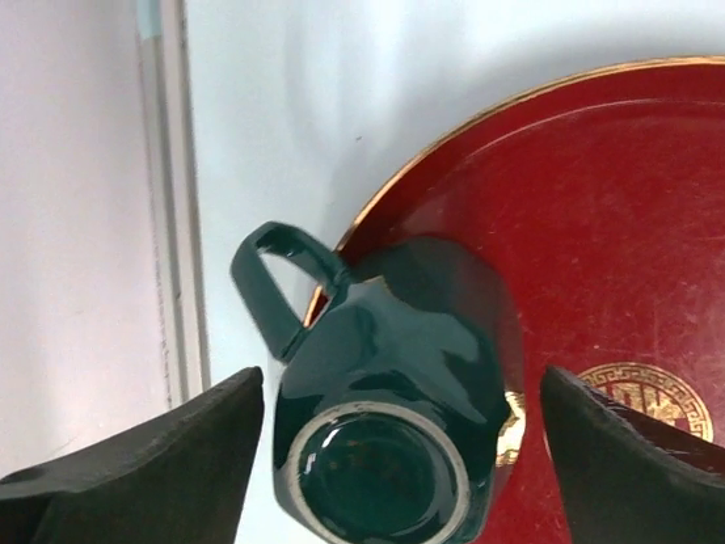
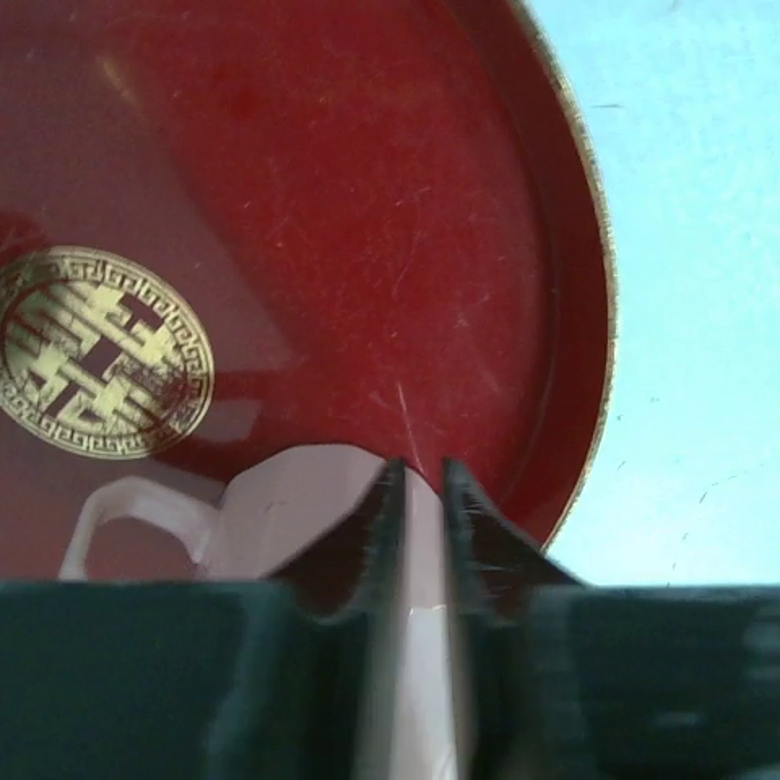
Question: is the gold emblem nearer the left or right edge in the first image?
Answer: Right

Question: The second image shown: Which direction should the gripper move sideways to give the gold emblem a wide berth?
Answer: Right

